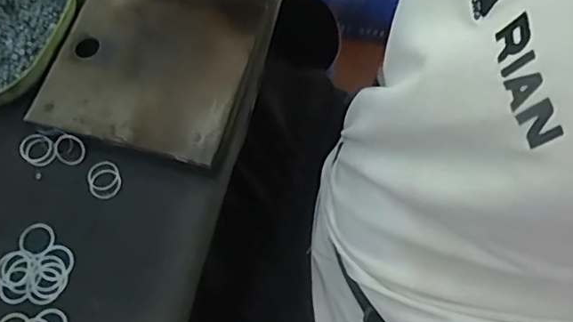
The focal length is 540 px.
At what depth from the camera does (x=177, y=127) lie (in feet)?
1.29

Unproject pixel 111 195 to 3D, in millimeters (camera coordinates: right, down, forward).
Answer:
(-131, 26, 396)

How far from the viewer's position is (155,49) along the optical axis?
0.43m

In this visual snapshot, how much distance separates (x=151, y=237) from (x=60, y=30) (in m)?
0.19

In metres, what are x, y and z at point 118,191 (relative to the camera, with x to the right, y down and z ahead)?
(-0.126, 0.023, 0.397)

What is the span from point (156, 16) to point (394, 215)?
9.84 inches

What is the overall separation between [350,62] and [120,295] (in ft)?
3.07

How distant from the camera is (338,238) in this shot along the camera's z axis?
44.4 centimetres

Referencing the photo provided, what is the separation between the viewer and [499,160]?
23.9cm

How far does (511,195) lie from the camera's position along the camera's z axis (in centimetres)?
24.8

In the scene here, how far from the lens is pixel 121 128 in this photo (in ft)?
1.30

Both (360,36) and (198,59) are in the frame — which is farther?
(360,36)

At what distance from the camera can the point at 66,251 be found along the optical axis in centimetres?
37.3

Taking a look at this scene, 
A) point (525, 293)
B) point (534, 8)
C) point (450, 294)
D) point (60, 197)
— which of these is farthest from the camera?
point (60, 197)

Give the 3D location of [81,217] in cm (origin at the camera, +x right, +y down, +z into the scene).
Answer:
(-15.1, 4.2, 38.8)

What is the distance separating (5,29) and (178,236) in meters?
0.25

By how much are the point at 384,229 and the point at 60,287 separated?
0.23 m

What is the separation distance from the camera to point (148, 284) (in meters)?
0.36

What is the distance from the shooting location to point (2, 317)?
35.1cm

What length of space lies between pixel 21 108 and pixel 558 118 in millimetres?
361

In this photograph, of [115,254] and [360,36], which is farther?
[360,36]

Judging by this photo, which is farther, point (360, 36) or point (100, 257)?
point (360, 36)

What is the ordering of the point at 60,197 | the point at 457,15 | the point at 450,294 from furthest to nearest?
the point at 60,197 > the point at 450,294 > the point at 457,15
